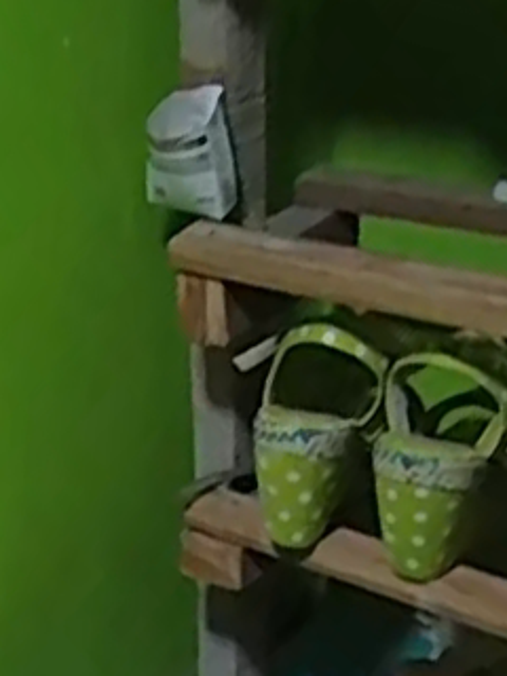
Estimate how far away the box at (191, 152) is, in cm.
83.9
